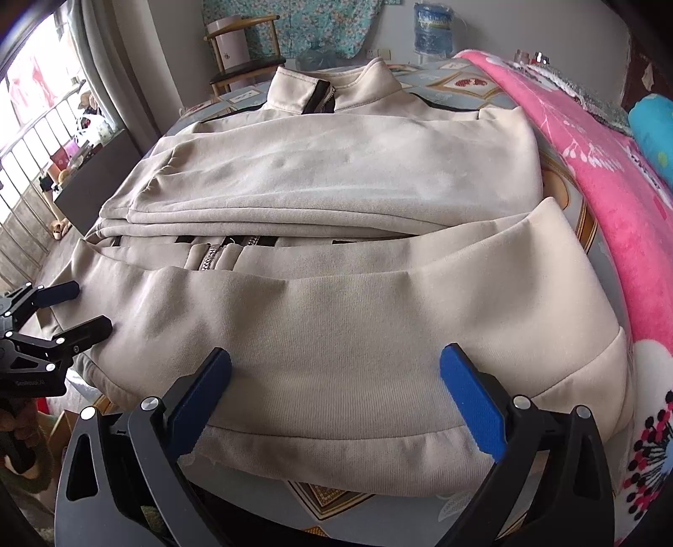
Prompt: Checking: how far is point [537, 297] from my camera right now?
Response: about 10.6 cm

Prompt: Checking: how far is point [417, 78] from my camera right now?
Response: about 37.6 cm

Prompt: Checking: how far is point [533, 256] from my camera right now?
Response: about 11.4 cm

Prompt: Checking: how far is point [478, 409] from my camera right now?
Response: about 7.0 cm

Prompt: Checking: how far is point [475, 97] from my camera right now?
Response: about 27.4 cm

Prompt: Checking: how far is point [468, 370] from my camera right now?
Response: about 8.4 cm

